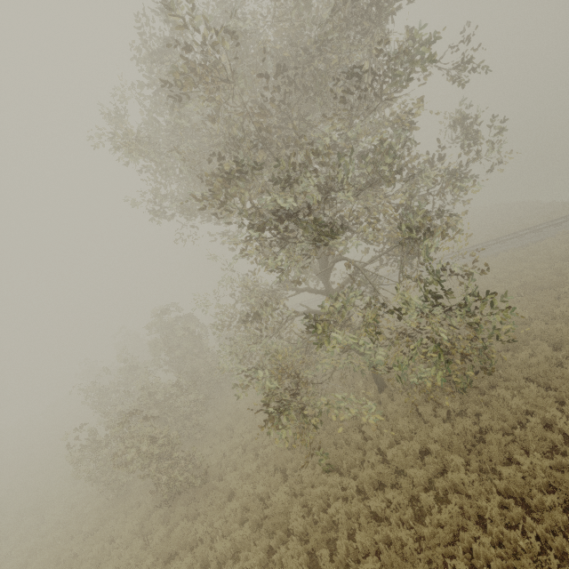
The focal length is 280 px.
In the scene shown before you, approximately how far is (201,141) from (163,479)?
12606 millimetres

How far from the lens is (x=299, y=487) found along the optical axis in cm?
1005

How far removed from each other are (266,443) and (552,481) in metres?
9.57

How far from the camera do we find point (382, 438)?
10.2 m

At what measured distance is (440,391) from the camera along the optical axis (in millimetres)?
11180

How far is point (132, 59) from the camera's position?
10.3 metres

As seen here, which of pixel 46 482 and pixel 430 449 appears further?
pixel 46 482

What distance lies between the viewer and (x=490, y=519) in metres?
6.91

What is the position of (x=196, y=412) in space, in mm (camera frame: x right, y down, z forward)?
(-4875, 7031, 15680)

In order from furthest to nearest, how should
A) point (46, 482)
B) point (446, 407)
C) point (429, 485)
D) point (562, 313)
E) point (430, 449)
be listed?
1. point (46, 482)
2. point (562, 313)
3. point (446, 407)
4. point (430, 449)
5. point (429, 485)

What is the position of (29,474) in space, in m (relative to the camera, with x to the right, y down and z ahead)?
(-19.98, 14.89, 22.31)

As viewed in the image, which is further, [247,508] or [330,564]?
[247,508]

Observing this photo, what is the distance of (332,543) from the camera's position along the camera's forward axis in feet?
26.1

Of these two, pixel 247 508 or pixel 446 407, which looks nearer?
pixel 247 508

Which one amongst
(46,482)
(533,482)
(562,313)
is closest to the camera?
(533,482)

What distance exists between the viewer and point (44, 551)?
12.3m

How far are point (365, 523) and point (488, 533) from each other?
9.38 ft

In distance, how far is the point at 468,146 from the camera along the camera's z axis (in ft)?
32.7
